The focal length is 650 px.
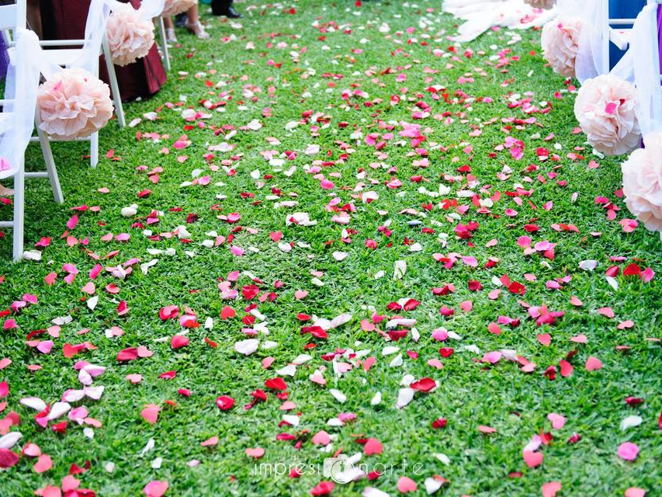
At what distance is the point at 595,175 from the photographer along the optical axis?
3.07 m

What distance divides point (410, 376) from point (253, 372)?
0.51m

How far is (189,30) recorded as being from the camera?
5.64 m

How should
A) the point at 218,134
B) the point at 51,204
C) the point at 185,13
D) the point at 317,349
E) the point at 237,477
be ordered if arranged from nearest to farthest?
the point at 237,477 → the point at 317,349 → the point at 51,204 → the point at 218,134 → the point at 185,13

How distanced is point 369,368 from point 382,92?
254cm

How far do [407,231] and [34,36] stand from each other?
5.84 feet

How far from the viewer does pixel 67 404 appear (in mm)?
1981

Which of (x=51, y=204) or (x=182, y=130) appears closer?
(x=51, y=204)

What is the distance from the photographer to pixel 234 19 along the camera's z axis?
232 inches

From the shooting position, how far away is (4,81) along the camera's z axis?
182 inches

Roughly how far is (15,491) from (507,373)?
4.74ft

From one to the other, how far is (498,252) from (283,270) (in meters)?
0.87

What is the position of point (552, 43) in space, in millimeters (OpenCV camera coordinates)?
(1119, -1031, 3241)

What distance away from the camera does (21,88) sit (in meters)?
2.67

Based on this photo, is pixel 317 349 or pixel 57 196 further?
pixel 57 196

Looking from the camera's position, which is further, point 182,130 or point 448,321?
point 182,130

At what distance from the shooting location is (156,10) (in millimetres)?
3795

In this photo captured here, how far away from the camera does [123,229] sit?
9.40 feet

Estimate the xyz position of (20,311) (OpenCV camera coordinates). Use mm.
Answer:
(-1144, 233, 2392)

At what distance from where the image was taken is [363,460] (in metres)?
1.76

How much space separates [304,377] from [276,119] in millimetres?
2187

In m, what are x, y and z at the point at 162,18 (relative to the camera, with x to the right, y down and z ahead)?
(-1.17, -1.60, 4.50)

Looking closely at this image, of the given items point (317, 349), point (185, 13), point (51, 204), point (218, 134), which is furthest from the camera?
point (185, 13)
